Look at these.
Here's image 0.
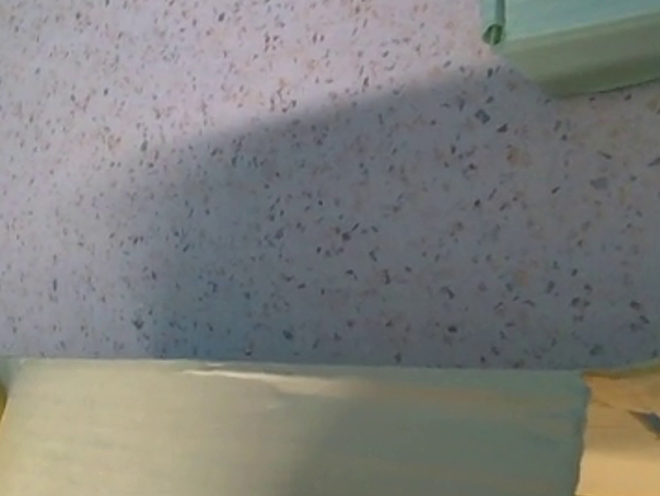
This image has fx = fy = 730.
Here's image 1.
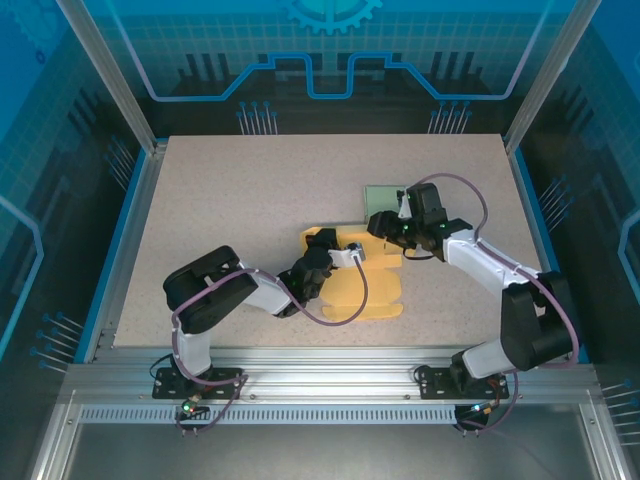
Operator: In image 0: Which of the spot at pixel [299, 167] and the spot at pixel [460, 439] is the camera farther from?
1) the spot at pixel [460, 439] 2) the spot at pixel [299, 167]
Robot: 2
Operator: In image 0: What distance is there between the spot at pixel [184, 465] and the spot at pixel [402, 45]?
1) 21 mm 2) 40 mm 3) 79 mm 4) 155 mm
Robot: 4
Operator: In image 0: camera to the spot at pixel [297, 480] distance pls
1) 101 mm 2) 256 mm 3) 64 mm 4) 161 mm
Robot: 1
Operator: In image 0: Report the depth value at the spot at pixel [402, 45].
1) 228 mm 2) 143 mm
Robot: 1
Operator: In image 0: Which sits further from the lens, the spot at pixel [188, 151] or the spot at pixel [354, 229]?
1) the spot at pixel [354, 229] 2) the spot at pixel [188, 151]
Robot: 2
